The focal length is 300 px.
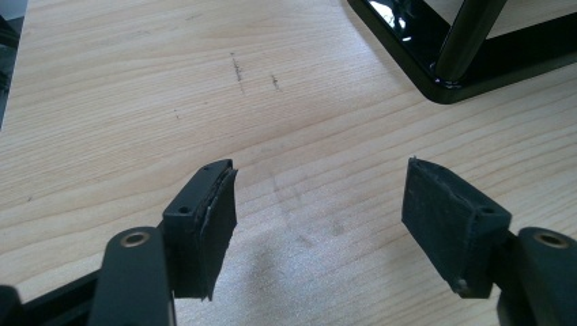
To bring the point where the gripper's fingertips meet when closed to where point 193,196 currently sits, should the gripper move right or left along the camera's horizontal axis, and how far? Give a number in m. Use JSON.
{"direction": "left", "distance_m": 0.033}

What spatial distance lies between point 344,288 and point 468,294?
0.059 m

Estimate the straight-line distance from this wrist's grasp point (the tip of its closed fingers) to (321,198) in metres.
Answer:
0.033

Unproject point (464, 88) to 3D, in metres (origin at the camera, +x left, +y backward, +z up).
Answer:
(-0.097, -0.162, 0.041)

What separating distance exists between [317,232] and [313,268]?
0.052ft

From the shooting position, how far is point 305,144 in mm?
161

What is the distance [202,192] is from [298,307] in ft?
0.241

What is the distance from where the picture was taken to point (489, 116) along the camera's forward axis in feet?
0.537

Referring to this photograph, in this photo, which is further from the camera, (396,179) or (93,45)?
(93,45)

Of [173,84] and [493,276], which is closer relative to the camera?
[493,276]

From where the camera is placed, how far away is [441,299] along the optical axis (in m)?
0.119

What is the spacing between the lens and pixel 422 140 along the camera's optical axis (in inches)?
6.23

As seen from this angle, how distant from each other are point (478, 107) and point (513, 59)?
3.5 centimetres

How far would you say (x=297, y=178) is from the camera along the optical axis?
5.96 inches

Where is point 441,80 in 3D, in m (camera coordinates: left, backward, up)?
(-0.085, -0.162, 0.046)

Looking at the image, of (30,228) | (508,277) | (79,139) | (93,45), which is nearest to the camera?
(508,277)

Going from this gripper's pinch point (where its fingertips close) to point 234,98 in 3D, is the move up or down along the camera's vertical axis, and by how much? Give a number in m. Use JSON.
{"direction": "up", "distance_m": 0.047}

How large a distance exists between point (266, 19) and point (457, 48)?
13.6 centimetres

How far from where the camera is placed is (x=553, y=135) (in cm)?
15.5

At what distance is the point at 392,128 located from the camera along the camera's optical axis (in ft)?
0.536

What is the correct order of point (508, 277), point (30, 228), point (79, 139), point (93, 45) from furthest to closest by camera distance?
point (93, 45) → point (79, 139) → point (30, 228) → point (508, 277)

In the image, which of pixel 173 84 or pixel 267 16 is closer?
pixel 173 84

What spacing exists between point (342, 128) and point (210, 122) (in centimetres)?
7.7

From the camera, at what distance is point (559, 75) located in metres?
0.175

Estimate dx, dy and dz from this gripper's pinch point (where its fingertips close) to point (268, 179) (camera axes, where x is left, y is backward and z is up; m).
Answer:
(0.020, -0.038, -0.001)

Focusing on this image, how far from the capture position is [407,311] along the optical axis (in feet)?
0.385

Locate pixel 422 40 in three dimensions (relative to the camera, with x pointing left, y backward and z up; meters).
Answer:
(-0.082, -0.180, 0.076)
